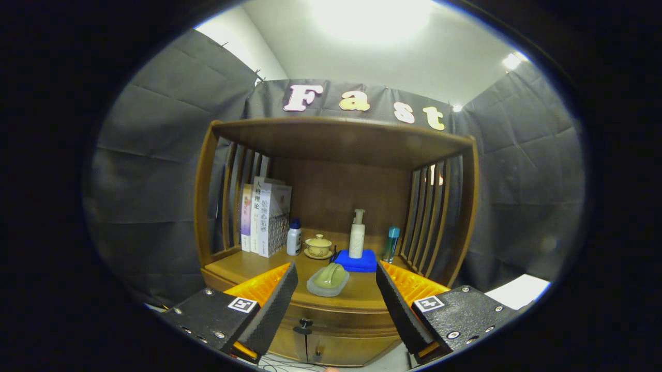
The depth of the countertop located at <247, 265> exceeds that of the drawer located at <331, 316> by 12.9 cm.
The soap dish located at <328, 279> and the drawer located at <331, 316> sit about 9.4 cm from each other.
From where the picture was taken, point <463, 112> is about 96.2 cm away.
